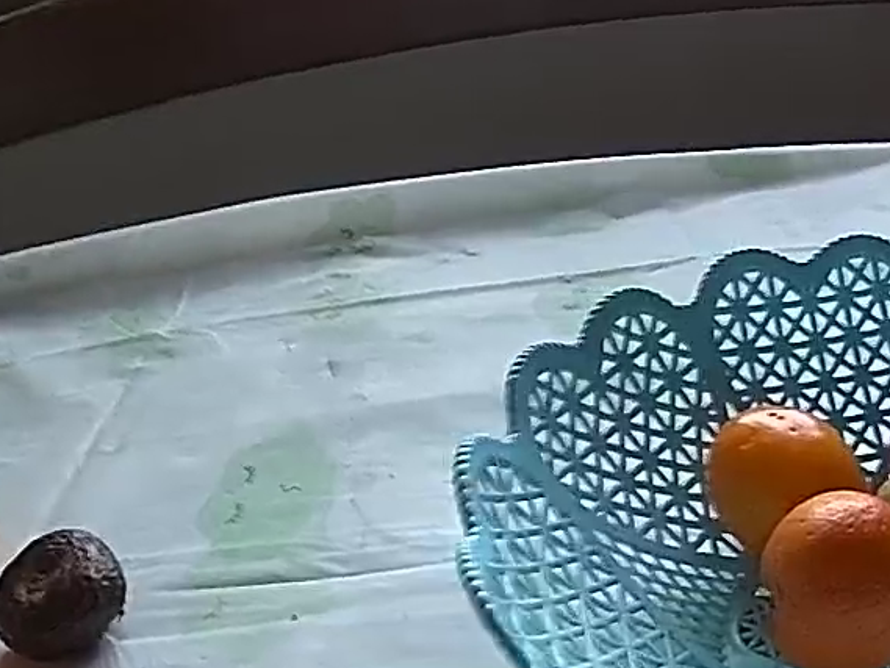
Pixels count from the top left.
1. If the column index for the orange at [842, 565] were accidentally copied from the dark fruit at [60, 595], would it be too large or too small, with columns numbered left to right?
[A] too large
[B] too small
B
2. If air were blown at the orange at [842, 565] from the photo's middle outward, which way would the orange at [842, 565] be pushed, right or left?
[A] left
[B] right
B
